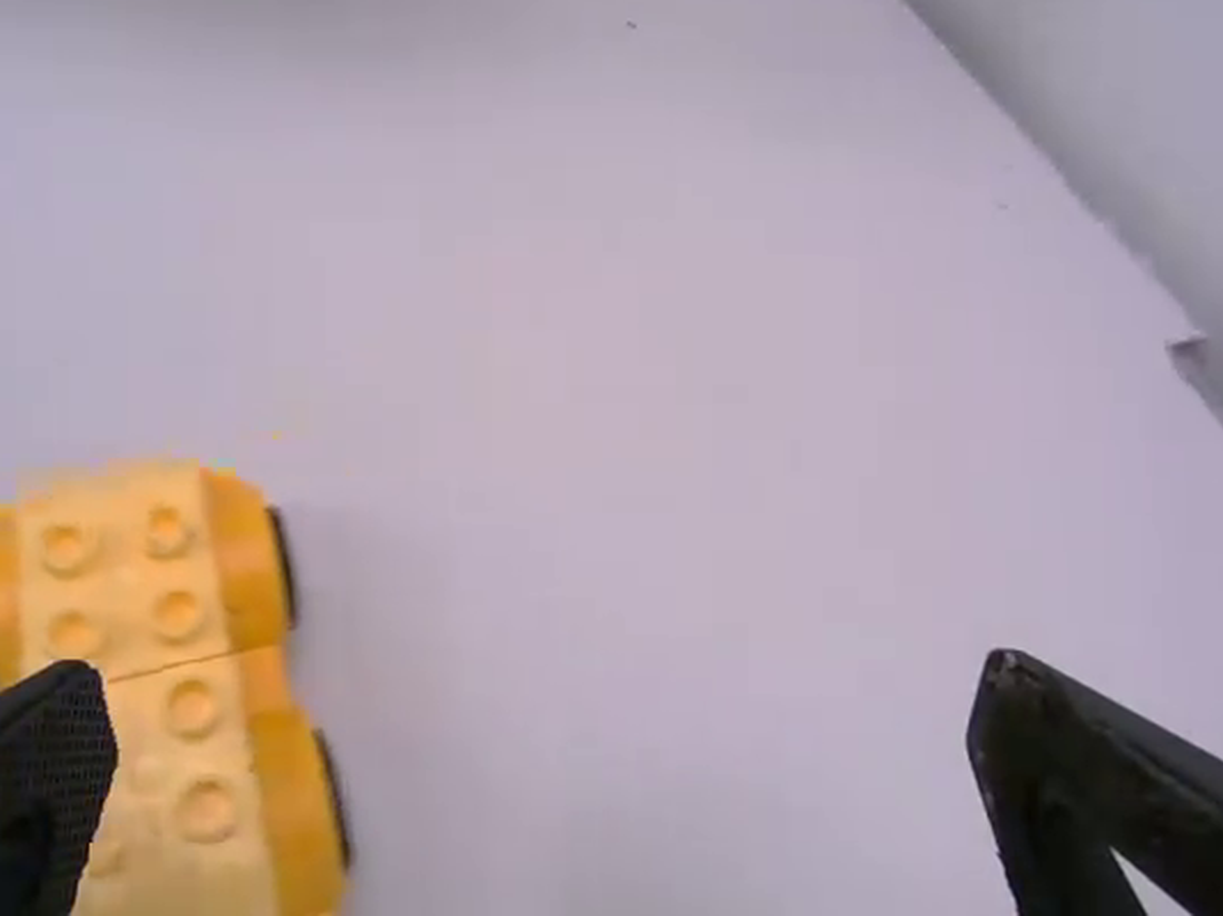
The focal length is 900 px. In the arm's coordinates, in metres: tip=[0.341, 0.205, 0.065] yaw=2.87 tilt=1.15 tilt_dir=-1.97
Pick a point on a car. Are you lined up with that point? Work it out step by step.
Car: at (147, 607)
Where the gripper would land if lowered vertically: (395, 879)
Offset right in the image ~ -0.052 m
Offset up in the image ~ 0.032 m
Image right, in the arm's axes = (cos(yaw), sin(yaw)) = (cos(2.87), sin(2.87)) = (-0.963, 0.268)
Image up, in the arm's axes = (-sin(yaw), cos(yaw)) = (-0.268, -0.963)
Move = offset right * image right + offset up * image up = -0.052 * (-0.963, 0.268) + 0.032 * (-0.268, -0.963) = (0.041, -0.045) m
Target = tip + move = (0.341, 0.205) + (0.041, -0.045) = (0.382, 0.160) m
Length of the move = sqrt(0.041**2 + (-0.045)**2) = 0.061 m
Lined up (within 0.02 m)? 0.061 >= 0.02, so no
